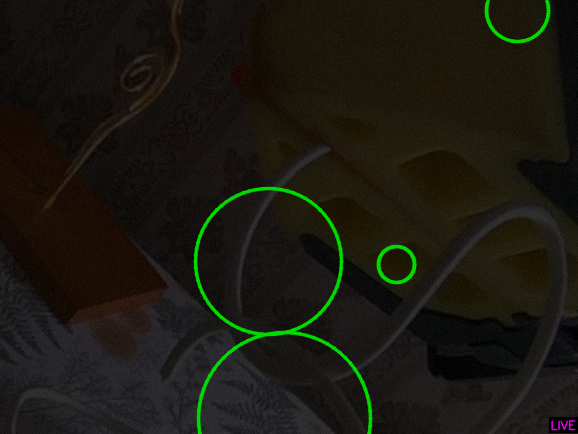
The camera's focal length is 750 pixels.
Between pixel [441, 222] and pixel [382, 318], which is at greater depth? pixel [382, 318]
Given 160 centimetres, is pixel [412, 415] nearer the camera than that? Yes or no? yes
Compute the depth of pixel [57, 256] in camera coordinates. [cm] 51.8 centimetres
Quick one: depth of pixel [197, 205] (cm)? 70.3 centimetres
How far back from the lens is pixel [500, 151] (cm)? 9.6 centimetres
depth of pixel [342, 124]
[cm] 10.2 centimetres
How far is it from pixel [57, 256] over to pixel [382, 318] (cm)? 30.9 centimetres
